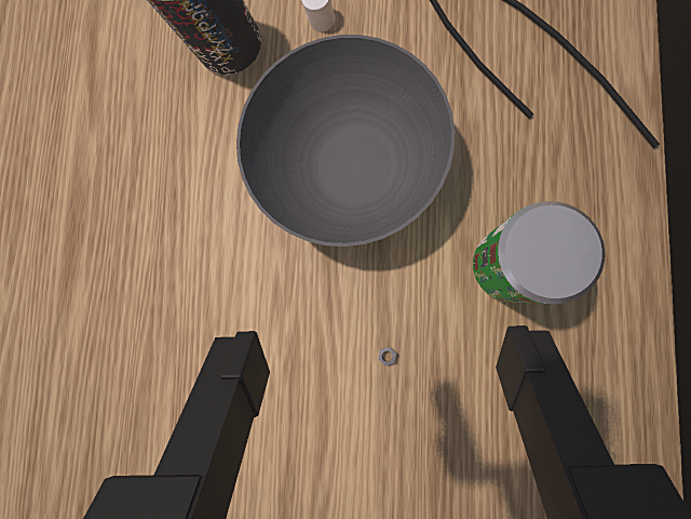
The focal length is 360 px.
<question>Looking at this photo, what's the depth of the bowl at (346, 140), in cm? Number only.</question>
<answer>38.6</answer>
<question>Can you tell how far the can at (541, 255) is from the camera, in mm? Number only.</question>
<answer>241</answer>
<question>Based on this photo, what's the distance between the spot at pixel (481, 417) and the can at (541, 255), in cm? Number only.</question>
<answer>18.3</answer>
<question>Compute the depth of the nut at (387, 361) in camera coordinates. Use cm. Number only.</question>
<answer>35.2</answer>
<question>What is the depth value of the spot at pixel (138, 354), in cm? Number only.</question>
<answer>40.5</answer>
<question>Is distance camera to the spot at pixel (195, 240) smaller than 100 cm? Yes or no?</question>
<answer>Yes</answer>
